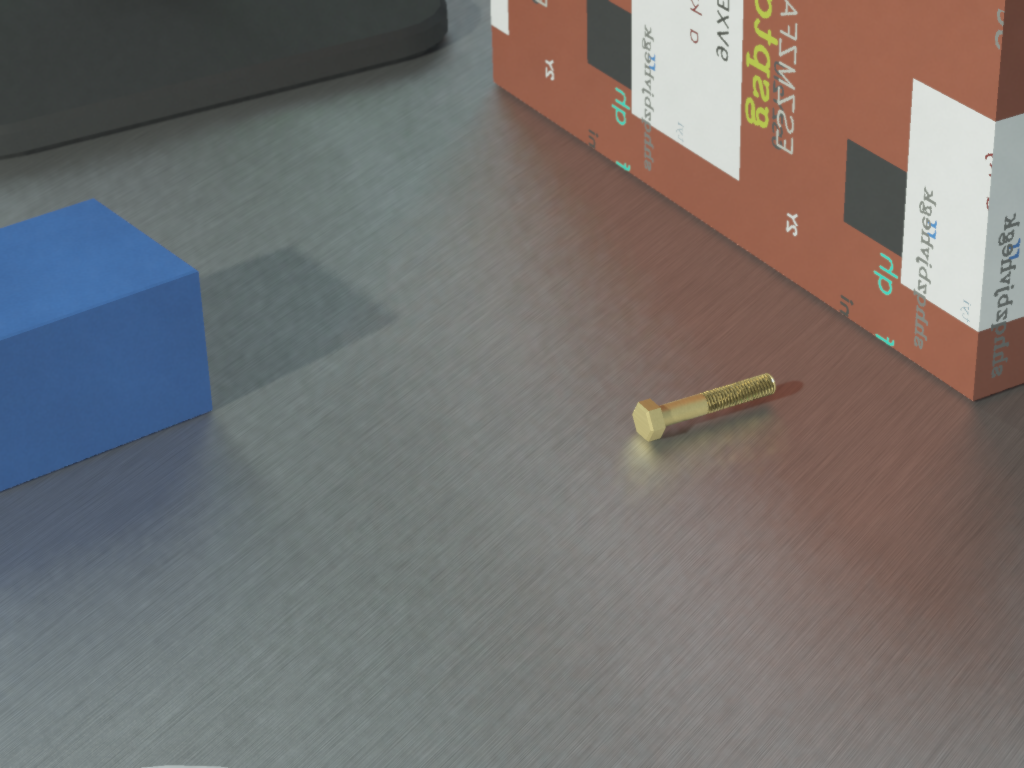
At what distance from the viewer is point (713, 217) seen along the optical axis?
622 millimetres

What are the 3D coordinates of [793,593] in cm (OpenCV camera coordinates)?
(5.6, 4.1, 48.7)

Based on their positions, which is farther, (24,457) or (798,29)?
(798,29)

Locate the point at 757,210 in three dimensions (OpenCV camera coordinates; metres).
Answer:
(0.060, -0.042, 0.603)

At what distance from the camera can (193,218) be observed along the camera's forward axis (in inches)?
25.10

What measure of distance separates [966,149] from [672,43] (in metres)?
0.113

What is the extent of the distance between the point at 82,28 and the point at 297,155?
98mm

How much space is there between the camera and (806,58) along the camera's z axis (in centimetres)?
56.7

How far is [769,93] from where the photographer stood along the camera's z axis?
1.916 feet

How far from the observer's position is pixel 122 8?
738 millimetres

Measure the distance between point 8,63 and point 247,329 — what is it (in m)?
0.163

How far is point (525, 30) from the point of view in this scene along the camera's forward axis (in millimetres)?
681

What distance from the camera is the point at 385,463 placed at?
533mm

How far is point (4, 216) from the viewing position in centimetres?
64.1

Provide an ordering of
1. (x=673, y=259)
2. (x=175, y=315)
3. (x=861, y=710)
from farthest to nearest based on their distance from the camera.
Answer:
(x=673, y=259)
(x=175, y=315)
(x=861, y=710)

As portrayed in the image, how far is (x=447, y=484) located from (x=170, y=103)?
207 millimetres

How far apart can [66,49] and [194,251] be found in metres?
0.120

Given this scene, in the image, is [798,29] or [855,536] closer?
[855,536]

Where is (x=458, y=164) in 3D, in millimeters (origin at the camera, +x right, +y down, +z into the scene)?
(-14, -59, 661)

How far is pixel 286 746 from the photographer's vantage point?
45.0 centimetres

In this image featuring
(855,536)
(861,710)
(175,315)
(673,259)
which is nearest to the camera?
(861,710)

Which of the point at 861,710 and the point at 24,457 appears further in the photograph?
the point at 24,457

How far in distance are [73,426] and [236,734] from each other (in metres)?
0.105
